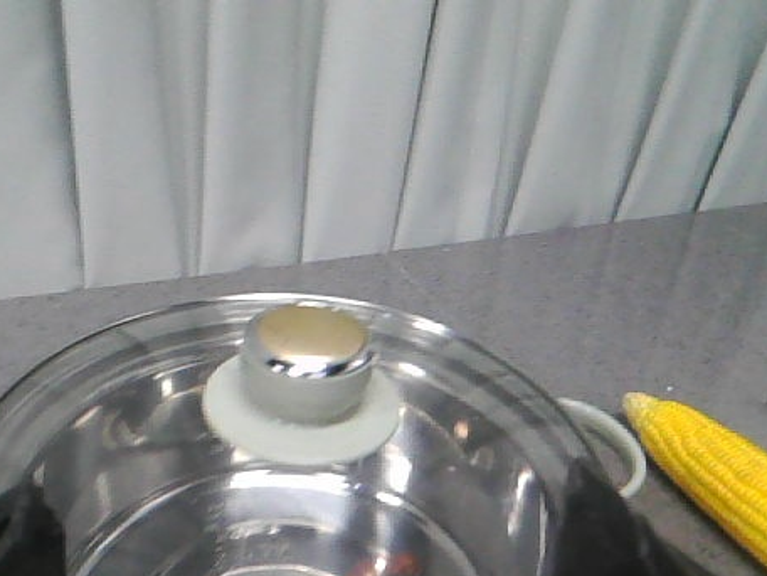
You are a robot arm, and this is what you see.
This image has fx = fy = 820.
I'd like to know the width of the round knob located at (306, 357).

It's about 1.7 in across.

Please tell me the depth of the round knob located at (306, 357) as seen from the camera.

It's 10.5 in away.

